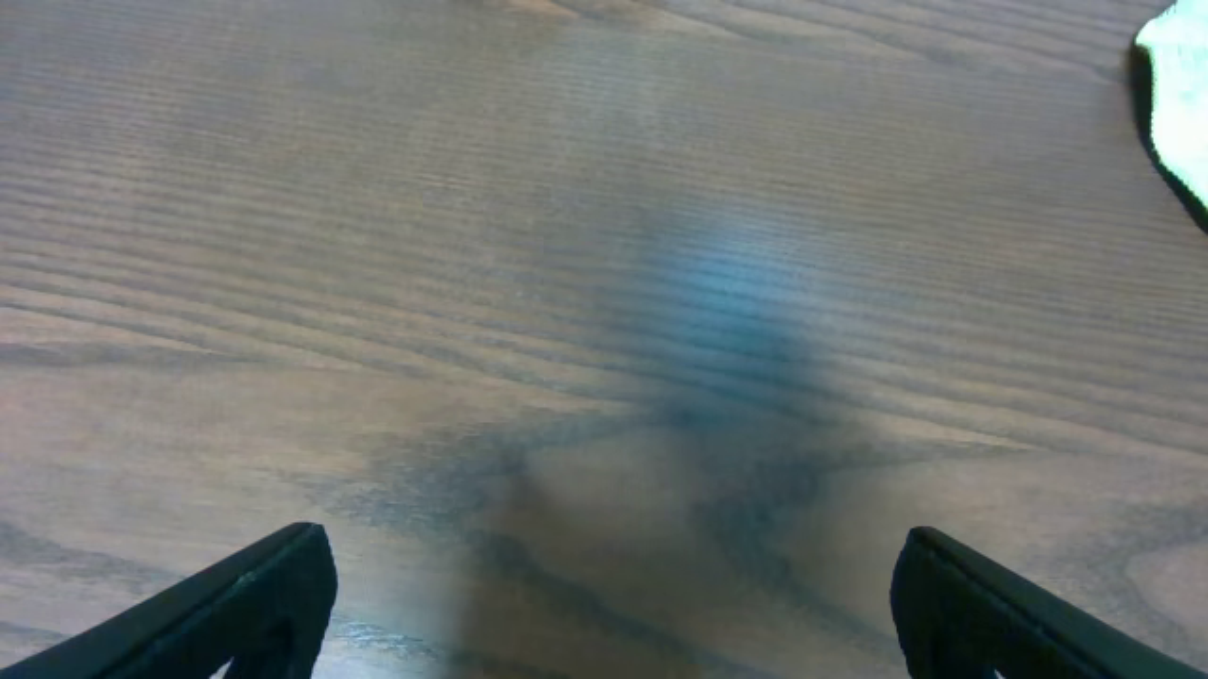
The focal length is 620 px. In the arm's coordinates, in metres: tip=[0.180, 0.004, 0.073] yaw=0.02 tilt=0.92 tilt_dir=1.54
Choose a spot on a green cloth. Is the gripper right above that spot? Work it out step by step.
Green cloth: at (1173, 38)
Going straight down, the gripper lands at: (584, 596)
Gap right in the image ≈ 0.272 m
Gap up in the image ≈ 0.245 m
Image right, in the arm's axes = (cos(yaw), sin(yaw)) = (cos(0.02), sin(0.02)) = (1.000, 0.020)
Image up, in the arm's axes = (-sin(yaw), cos(yaw)) = (-0.020, 1.000)
Move = gap right · image right + gap up · image up = 0.272 · (1.000, 0.020) + 0.245 · (-0.020, 1.000) = (0.267, 0.250) m
Goal = tip + move = (0.180, 0.004) + (0.267, 0.250) = (0.447, 0.254) m
Length of the move = √(0.267² + 0.250²) = 0.366 m
Lined up (within 0.02 m)? 0.366 ≥ 0.02, so no
